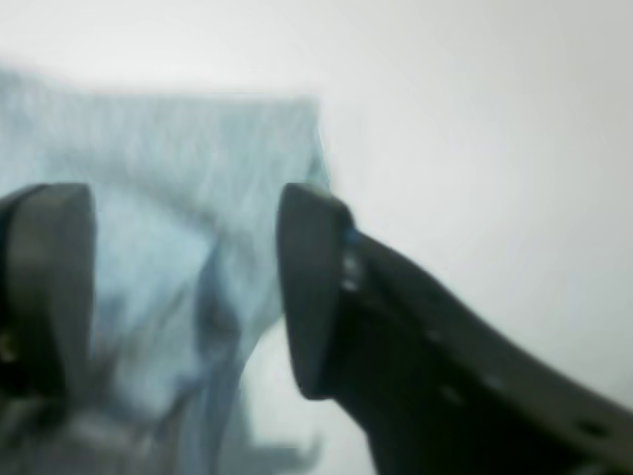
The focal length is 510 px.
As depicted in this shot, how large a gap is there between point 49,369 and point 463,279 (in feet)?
0.592

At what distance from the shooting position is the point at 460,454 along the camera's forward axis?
0.216 feet

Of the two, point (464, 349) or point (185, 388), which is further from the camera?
point (185, 388)

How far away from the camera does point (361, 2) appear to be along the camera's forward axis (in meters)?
0.207

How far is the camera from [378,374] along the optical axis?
0.079 m

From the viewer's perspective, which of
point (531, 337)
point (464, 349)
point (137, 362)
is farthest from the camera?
point (531, 337)

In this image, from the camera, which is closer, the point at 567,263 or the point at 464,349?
the point at 464,349

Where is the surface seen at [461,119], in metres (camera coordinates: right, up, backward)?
(0.057, 0.048, -0.225)

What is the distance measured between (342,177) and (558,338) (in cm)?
12.3

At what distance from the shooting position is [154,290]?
6.65 inches

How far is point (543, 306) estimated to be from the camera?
0.242 metres

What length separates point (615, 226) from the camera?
25.4 centimetres

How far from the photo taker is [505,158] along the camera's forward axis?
9.14 inches

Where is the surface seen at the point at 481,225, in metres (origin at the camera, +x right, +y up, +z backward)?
(0.066, 0.005, -0.229)

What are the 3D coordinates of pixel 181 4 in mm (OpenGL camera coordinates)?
(-49, 85, -179)

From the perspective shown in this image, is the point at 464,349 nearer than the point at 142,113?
Yes

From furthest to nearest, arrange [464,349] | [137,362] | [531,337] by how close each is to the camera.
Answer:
[531,337] > [137,362] > [464,349]

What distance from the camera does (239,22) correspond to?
188 mm

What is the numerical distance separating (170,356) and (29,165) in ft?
0.270

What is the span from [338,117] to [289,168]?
0.095ft

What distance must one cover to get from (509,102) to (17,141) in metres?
0.196

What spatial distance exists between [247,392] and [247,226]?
0.212 feet

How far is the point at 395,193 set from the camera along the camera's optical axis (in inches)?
8.43
